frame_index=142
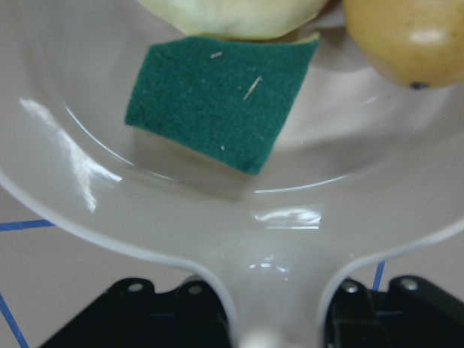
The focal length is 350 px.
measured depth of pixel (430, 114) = 17.6cm
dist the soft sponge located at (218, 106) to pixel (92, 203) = 6.8cm
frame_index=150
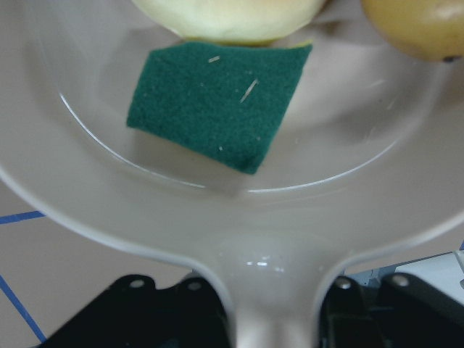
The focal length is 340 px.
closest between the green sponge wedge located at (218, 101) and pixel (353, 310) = pixel (353, 310)
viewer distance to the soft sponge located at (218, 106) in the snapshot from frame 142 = 15.5cm
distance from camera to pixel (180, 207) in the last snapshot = 16.0cm
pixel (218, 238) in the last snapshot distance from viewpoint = 14.1cm
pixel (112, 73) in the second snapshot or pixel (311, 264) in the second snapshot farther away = pixel (112, 73) in the second snapshot
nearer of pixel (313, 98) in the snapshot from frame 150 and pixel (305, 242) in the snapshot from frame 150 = pixel (305, 242) in the snapshot from frame 150
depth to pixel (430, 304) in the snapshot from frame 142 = 9.3cm
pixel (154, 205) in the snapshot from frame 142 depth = 16.1cm
